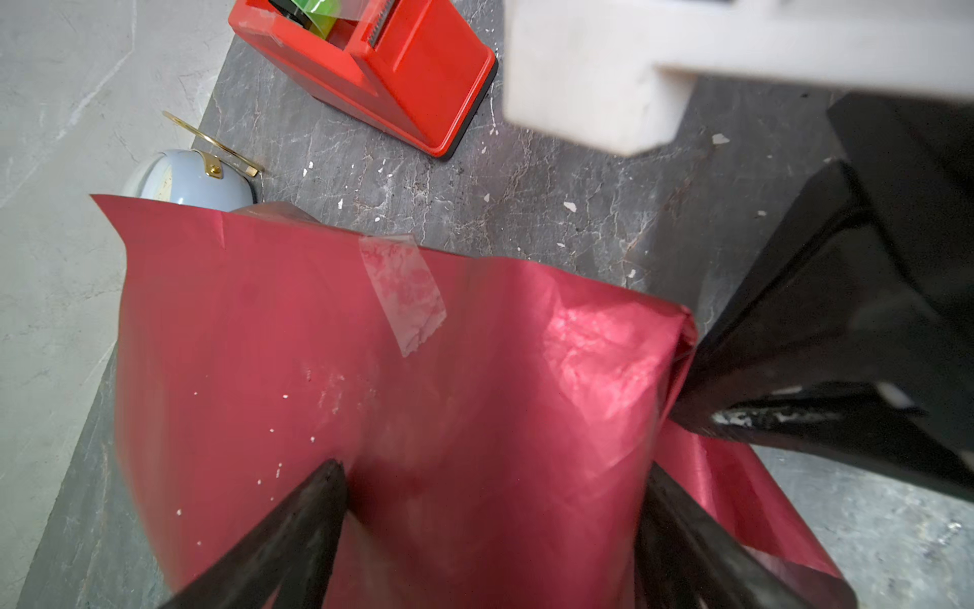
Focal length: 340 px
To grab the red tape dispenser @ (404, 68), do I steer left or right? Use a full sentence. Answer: Relative to the gripper, the red tape dispenser @ (404, 68) is on the left.
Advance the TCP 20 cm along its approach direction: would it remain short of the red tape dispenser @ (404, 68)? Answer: Nope
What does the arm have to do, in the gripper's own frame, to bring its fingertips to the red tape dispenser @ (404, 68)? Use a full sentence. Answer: Shift 3.5 cm to the left, 10.2 cm up and 11.8 cm forward.
